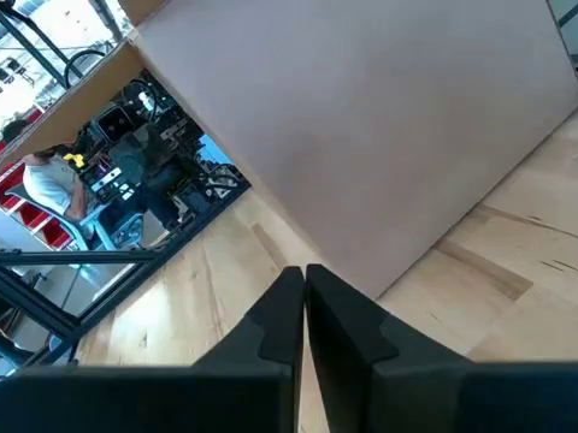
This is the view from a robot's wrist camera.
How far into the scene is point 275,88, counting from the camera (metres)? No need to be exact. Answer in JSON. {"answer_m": 0.25}
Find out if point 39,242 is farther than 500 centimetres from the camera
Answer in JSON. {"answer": false}
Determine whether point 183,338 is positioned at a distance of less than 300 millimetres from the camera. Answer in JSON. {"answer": false}
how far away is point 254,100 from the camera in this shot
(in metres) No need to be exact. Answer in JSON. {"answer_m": 0.25}
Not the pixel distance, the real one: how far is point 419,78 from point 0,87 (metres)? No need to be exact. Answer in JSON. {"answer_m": 4.71}
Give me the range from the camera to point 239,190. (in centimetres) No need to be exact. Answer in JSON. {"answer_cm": 77}
